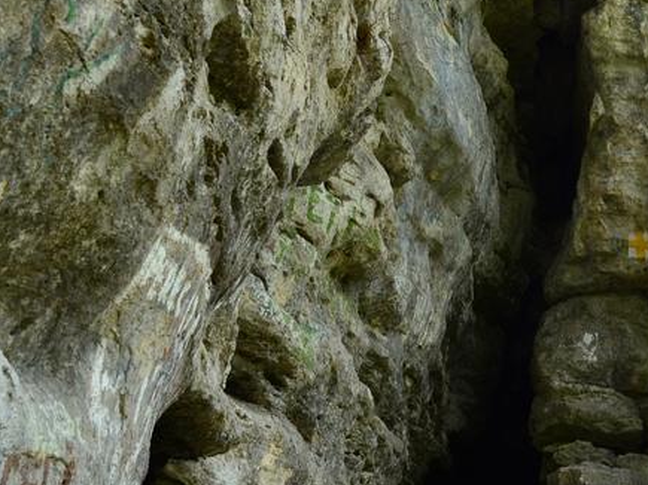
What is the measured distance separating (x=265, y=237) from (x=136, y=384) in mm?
1406

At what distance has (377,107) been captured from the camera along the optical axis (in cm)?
955

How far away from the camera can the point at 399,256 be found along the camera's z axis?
9.62 metres

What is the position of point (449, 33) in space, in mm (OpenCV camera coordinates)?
(1151, -1940, 10571)

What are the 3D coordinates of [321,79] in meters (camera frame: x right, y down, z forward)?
(-0.01, -0.88, 6.26)

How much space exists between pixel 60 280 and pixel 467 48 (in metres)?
7.50

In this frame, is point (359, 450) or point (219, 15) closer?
point (219, 15)

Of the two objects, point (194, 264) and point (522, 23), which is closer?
point (194, 264)

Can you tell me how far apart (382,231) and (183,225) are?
13.6 feet

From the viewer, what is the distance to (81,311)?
4653 mm

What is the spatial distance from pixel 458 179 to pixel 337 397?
10.1 ft

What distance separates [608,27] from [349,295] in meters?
4.21

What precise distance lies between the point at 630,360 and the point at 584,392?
511 mm

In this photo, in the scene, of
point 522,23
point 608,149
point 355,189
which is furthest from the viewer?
point 522,23

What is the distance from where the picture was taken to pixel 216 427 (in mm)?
6389

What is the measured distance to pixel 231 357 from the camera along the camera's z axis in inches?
275

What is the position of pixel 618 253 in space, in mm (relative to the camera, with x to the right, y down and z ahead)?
(2681, 109, 10286)

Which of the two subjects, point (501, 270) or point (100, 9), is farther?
point (501, 270)

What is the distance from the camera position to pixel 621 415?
962 cm

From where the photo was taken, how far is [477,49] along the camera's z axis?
11.9 meters

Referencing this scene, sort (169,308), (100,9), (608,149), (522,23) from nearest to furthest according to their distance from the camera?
(100,9), (169,308), (608,149), (522,23)

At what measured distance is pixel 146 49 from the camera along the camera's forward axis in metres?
4.43

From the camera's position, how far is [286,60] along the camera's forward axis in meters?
5.54
